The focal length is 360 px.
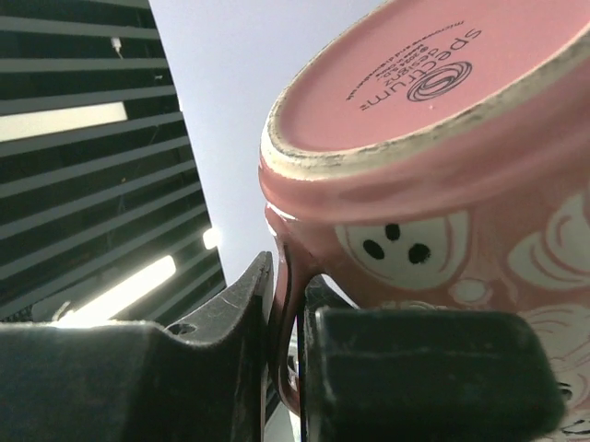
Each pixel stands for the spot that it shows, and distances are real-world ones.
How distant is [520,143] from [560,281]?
3.7 cm

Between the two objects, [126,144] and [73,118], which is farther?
[126,144]

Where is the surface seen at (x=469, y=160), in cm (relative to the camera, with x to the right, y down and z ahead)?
(3.5, -1.2, 7.5)

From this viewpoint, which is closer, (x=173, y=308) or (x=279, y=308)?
(x=279, y=308)

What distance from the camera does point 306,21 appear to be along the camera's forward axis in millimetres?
492

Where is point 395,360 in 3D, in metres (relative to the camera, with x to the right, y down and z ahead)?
(0.008, 0.013, 0.032)

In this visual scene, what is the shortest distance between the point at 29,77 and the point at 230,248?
1.433m

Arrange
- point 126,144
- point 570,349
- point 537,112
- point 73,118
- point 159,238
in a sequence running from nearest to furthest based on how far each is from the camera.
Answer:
point 537,112
point 570,349
point 73,118
point 126,144
point 159,238

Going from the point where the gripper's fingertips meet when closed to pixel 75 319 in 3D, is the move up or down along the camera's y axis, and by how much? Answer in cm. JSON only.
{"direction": "down", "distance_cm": 43.9}

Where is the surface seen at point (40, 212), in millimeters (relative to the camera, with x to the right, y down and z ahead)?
(-1157, -27, 1585)

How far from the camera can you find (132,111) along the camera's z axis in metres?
1.972

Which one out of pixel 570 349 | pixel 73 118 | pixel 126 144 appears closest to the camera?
pixel 570 349

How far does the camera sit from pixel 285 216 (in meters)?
0.110

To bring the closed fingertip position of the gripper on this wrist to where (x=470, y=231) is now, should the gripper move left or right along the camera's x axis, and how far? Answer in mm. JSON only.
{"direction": "right", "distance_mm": 41}

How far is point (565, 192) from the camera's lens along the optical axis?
7.4 centimetres

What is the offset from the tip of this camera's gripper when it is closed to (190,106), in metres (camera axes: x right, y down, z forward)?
(-0.200, -0.221, 0.509)

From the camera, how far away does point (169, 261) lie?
7.116 feet

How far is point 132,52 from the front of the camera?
196.8 cm

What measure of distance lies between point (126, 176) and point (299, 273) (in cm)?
209.6

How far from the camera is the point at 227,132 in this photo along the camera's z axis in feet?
2.103

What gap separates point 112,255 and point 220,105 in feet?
5.159

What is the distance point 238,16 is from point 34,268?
157.6 centimetres

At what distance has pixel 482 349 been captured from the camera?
0.107 feet

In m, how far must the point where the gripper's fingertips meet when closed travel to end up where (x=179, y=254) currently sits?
2.342

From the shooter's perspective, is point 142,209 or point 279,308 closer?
point 279,308

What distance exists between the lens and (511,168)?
7.4cm

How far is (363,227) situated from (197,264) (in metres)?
2.534
